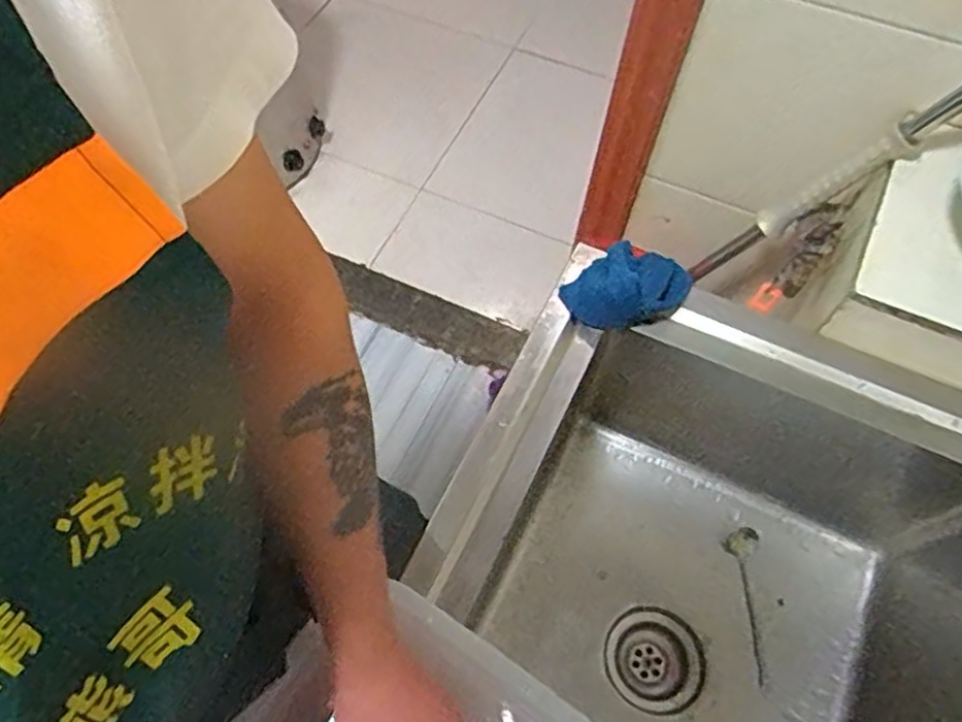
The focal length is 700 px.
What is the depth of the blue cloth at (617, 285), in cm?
73.3
